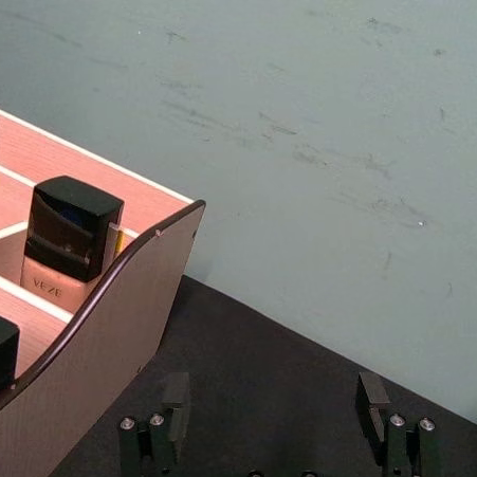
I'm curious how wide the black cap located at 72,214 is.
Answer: Roughly 1.5 inches.
